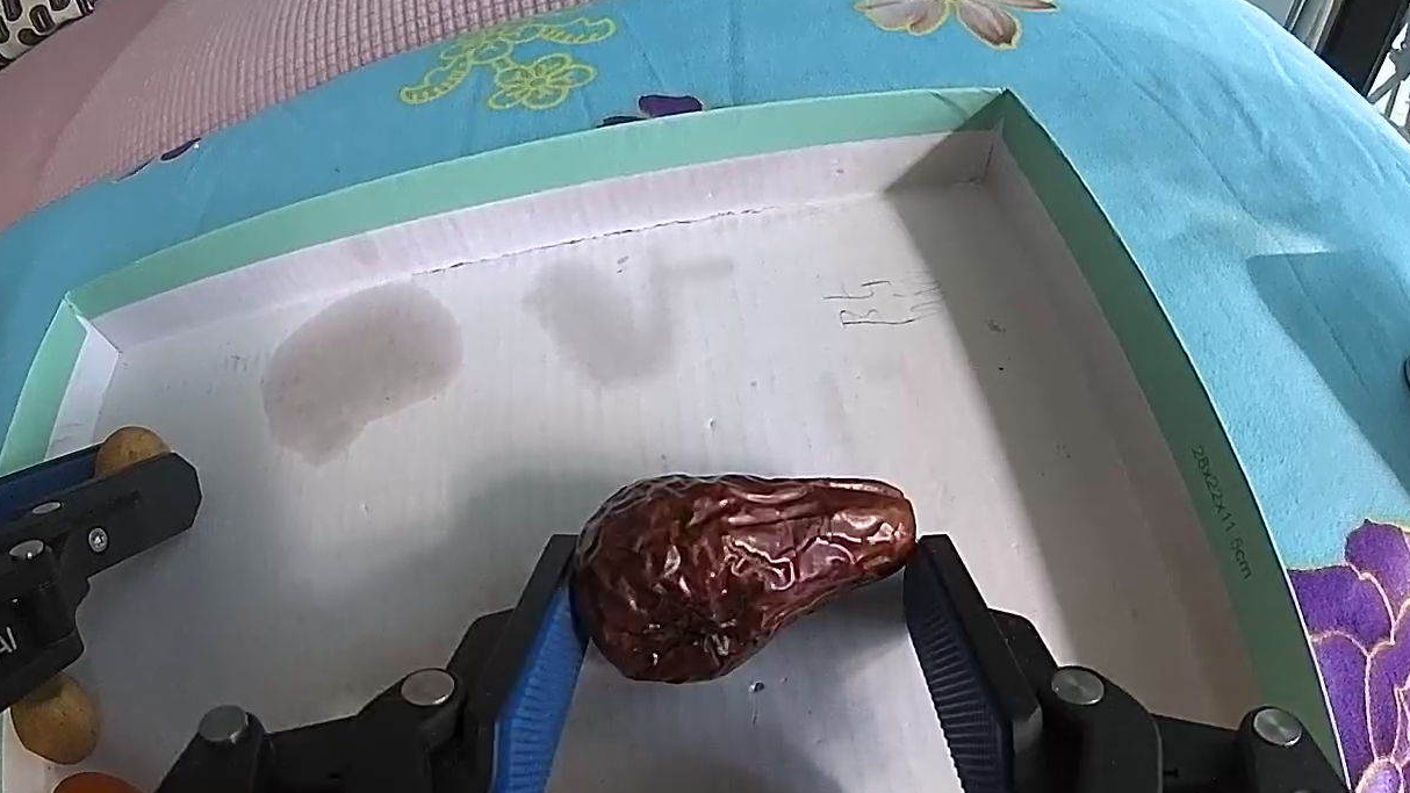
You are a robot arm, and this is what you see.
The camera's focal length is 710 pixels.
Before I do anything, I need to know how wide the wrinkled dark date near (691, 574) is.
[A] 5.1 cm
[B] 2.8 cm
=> B
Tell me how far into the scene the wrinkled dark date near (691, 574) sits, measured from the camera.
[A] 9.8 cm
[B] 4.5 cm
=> A
